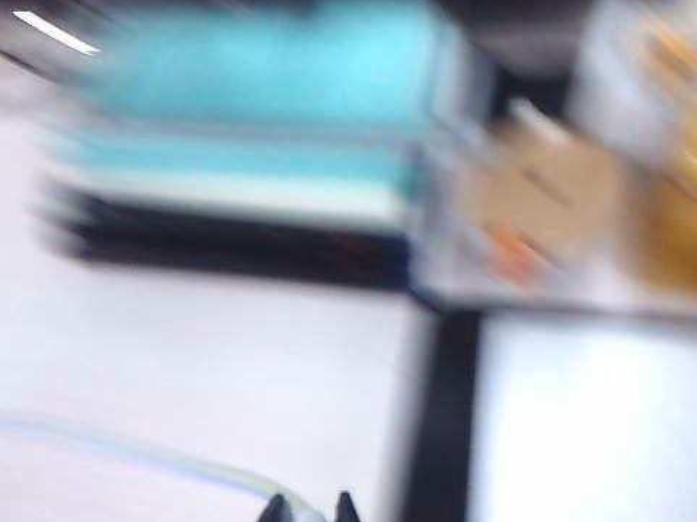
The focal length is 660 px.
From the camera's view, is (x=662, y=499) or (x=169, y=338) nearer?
(x=662, y=499)

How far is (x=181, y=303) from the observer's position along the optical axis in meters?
0.504

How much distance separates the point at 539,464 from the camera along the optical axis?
39.1cm

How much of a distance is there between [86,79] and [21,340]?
20.0cm

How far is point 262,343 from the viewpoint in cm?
47.8

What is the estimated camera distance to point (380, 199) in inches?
17.57

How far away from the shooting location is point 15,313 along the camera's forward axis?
1.703ft

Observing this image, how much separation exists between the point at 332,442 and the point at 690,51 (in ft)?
1.054

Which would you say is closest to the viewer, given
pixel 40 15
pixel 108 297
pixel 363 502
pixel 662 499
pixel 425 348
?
pixel 662 499

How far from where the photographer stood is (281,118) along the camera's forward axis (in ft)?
1.486

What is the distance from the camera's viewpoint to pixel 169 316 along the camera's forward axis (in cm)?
50.0

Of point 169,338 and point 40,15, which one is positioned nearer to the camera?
point 169,338

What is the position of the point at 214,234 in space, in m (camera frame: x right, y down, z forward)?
(-0.097, -0.019, 0.485)

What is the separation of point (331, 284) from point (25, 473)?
23.7cm

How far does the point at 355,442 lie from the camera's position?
1.421 feet

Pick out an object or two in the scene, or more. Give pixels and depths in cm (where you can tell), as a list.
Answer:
- laptop (633, 454): 38.6 cm
- white charging cable (125, 447)

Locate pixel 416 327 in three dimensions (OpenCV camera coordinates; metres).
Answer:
(0.048, 0.047, 0.466)

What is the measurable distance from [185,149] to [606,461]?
13.13 inches
